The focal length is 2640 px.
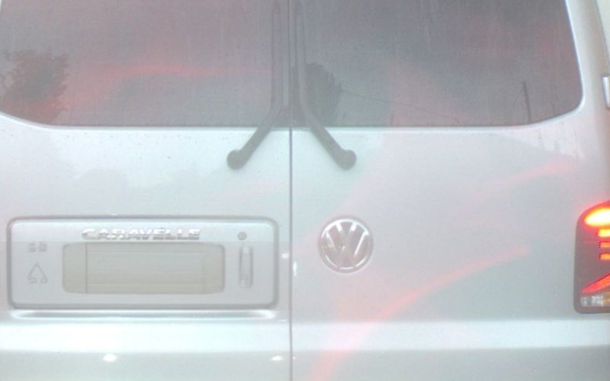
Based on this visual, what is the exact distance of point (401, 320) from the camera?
6.36 meters

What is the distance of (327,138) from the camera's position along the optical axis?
20.8 ft

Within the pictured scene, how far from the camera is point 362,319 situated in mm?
6335

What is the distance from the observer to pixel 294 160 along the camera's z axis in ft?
20.7

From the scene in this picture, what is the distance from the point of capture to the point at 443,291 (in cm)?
637

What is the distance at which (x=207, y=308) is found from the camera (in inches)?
249
